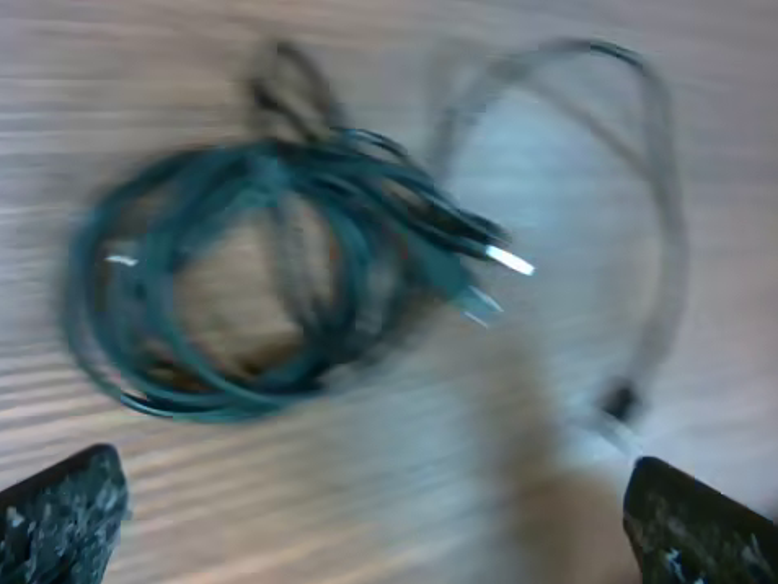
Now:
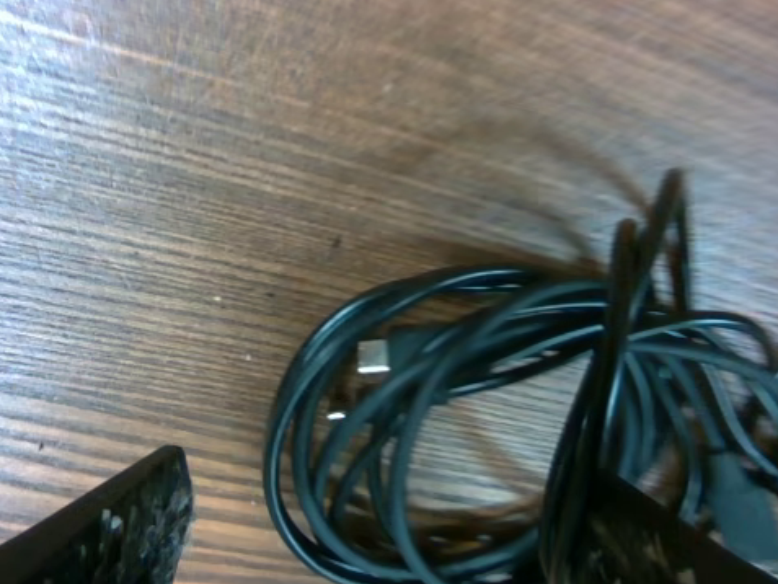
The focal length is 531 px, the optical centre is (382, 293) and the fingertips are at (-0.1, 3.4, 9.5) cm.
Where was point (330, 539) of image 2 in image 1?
[156, 391]
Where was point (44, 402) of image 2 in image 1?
out of view
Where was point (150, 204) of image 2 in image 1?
out of view
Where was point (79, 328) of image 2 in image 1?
out of view
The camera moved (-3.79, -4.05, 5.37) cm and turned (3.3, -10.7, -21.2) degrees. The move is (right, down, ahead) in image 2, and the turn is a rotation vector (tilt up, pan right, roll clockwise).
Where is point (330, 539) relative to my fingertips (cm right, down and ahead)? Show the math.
Same point in image 1: (156, 391)
Lens distortion: small
Corrected for the turn = (156, 391) rotated by (-3.3, 10.7, 21.2) degrees = (239, 349)
Parallax in y = 349 - 539 = -190 px
Pixels from centre = 349 - 293 = 56 px
Depth = (focal length × move down - pixels from centre × move ahead) / parallax = (531 × (-4.05) - 56 × 5.37) / (-190) = (-2150.55 - 300.72) / (-190) = -2451.27 / (-190) = 12.9 cm
Right of the camera = (x - centre x) × depth / focal length = (330 - 382) × 12.9 / 531 = -1.3 cm
Down from the camera = (y - centre y) × depth / focal length = (539 - 293) × 12.9 / 531 = 6.0 cm
Offset = (right, down, depth) - fingertips = (-1.3, 6.0, 12.9) - (-0.1, 3.4, 9.5) = (-1.2, 2.6, 3.4) cm
Would closing now pinch that exact spot? no
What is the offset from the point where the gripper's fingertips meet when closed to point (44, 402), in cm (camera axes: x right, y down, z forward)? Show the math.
Same point in image 1: out of view, so can't triangulate
Estimated depth ≈ 11.6 cm
Right of the camera = (x - centre x) × depth / focal length = (44 - 382) × 11.6 / 531 = -7.4 cm
Down from the camera = (y - centre y) × depth / focal length = (402 - 293) × 11.6 / 531 = 2.4 cm
Offset = (right, down, depth) - fingertips = (-7.4, 2.4, 11.6) - (-0.1, 3.4, 9.5) = (-7.3, -1.0, 2.1) cm
Would closing now pinch that exact spot? no
